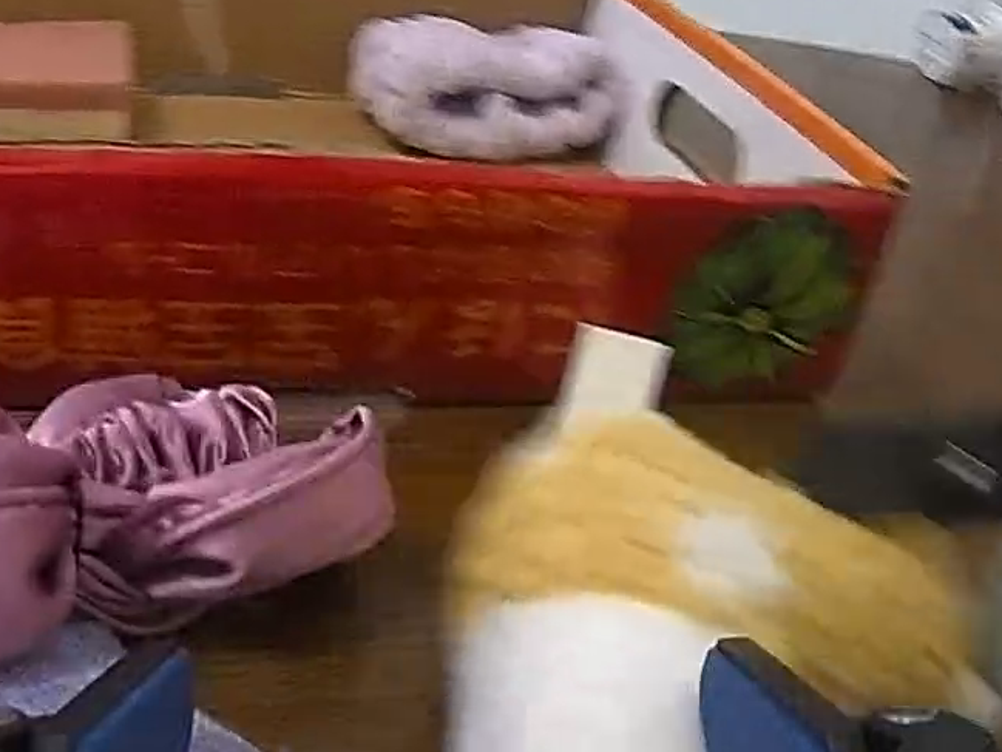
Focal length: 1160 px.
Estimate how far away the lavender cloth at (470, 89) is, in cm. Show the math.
Physical size ≈ 10.6 cm
Edge pixels: (351, 76), (617, 105)
Apparent size = sqrt((617 - 351)^2 + (105 - 76)^2) = 268 px
Depth = focal length * physical size / apparent size = 1160 * 10.6 / 268 = 45.9 cm
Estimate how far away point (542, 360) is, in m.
0.297
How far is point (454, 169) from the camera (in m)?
0.260
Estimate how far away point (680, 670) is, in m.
0.151
